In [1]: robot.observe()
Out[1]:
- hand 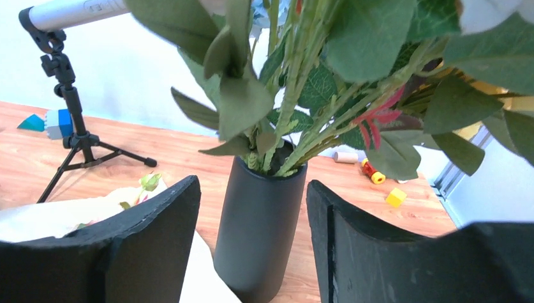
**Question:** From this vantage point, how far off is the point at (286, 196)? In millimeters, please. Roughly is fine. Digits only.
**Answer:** 260

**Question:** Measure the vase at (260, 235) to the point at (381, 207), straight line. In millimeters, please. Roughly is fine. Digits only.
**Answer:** 355

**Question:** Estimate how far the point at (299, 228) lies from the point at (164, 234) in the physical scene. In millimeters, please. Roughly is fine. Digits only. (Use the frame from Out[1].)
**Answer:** 398

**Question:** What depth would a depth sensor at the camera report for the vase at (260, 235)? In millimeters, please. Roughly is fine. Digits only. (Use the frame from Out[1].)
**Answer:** 283

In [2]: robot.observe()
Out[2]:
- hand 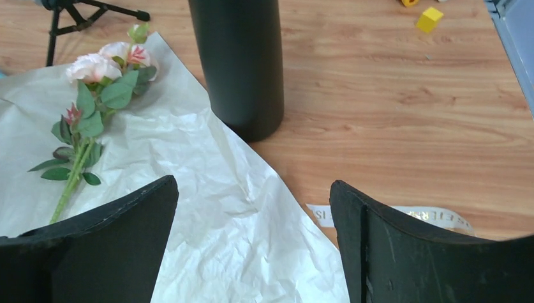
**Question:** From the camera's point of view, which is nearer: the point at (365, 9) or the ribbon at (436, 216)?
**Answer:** ribbon at (436, 216)

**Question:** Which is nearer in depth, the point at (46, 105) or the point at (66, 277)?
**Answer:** point at (66, 277)

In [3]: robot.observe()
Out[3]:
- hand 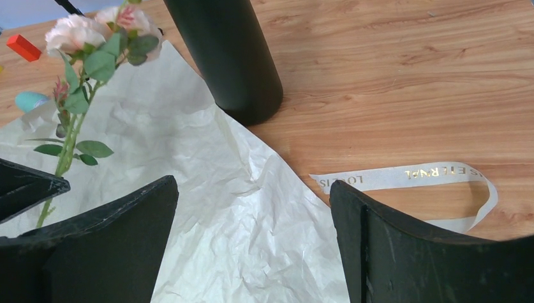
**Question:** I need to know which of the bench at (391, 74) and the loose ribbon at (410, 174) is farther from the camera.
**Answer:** bench

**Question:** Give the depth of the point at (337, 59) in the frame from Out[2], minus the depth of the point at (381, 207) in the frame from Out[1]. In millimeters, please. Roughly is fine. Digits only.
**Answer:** -109

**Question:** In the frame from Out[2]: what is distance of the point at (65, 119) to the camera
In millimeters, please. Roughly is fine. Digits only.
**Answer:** 346

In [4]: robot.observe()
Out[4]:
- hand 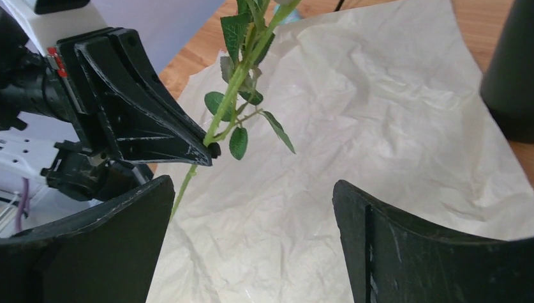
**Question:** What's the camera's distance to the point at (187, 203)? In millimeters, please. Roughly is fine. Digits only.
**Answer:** 467

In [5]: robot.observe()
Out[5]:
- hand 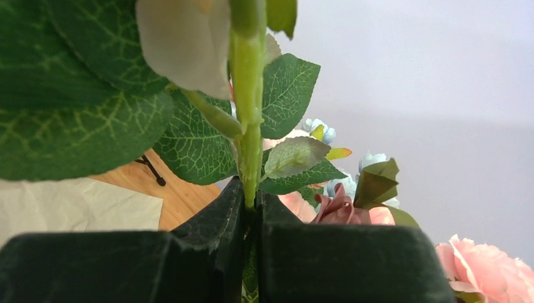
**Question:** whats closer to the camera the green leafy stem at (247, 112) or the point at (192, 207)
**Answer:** green leafy stem at (247, 112)

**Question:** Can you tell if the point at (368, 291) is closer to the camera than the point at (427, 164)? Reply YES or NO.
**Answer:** YES.

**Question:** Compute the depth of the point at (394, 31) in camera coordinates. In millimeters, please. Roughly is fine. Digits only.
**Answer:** 491

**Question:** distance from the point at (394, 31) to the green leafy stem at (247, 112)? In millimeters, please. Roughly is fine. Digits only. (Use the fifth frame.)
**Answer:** 514

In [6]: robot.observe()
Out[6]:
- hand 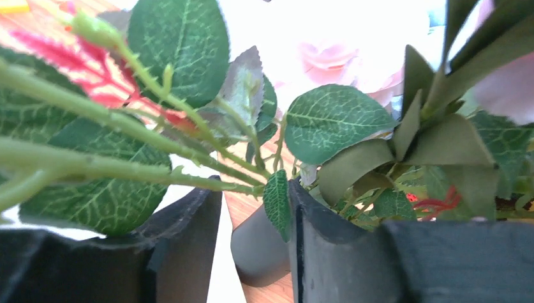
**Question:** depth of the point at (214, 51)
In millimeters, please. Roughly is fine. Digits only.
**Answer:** 76

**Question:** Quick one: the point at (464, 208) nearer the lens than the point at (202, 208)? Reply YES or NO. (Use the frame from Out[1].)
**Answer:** NO.

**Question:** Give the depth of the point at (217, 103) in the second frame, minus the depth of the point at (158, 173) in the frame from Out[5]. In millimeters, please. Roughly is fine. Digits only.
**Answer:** -314

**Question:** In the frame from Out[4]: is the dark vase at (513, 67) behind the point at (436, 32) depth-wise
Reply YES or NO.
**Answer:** NO.

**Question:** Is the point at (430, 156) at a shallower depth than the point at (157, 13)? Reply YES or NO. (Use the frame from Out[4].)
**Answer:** YES.

